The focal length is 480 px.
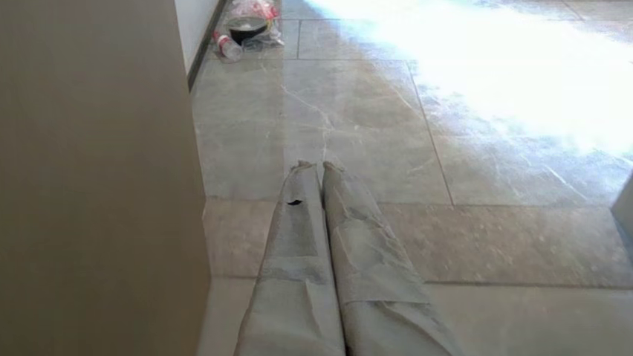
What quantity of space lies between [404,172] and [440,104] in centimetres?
39.5

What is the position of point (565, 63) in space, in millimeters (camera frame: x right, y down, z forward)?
(895, -411, 1852)

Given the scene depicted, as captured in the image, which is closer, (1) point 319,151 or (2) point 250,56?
(1) point 319,151

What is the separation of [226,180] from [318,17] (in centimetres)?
121.0

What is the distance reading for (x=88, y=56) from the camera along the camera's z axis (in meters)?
0.433

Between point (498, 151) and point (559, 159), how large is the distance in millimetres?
158

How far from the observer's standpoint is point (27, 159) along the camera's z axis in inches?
12.91

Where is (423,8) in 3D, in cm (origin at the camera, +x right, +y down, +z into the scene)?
(48.1, -76.7, 229.5)

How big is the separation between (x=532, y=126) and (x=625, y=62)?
661 millimetres

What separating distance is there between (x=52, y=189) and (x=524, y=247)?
1.000 meters

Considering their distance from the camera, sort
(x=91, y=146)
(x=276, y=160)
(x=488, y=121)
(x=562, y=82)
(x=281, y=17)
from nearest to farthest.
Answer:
(x=91, y=146) < (x=276, y=160) < (x=488, y=121) < (x=562, y=82) < (x=281, y=17)

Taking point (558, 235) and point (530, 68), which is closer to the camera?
point (558, 235)

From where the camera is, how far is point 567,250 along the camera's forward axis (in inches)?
43.11

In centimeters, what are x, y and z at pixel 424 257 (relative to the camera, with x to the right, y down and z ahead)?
(23.1, 17.3, 106.3)

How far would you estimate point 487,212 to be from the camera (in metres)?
1.190

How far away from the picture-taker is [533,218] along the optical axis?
1176 millimetres

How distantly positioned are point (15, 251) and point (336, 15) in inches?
81.75

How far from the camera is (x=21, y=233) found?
1.041 feet

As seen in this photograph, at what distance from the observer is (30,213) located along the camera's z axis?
33.1 cm

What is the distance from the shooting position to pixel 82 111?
41.7 centimetres

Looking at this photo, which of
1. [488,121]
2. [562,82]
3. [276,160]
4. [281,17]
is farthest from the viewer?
[281,17]

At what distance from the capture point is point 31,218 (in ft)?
1.092
